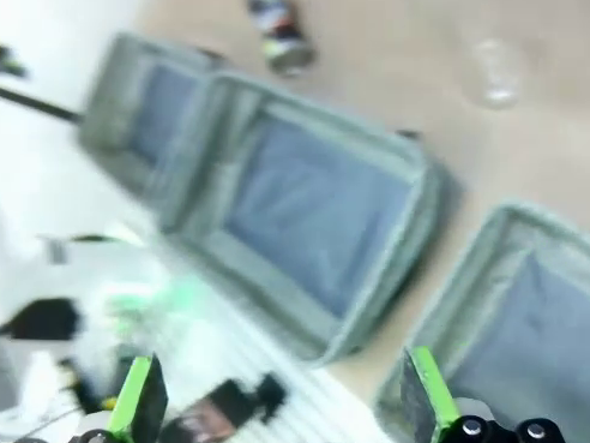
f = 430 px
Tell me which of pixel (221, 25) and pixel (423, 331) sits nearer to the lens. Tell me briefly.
Pixel (423, 331).
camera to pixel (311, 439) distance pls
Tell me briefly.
Depth: 61.8 cm.
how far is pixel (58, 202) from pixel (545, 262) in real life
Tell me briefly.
My estimate is 152.0 cm.
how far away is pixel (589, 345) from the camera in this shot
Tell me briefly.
31.2 cm, roughly.
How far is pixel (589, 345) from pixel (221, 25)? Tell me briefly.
They're about 67.6 cm apart.
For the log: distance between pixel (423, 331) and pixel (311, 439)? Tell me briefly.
That's roughly 38.3 cm.
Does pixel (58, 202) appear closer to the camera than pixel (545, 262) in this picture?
Nope.
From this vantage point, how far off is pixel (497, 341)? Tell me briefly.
It's roughly 36.1 cm from the lens.
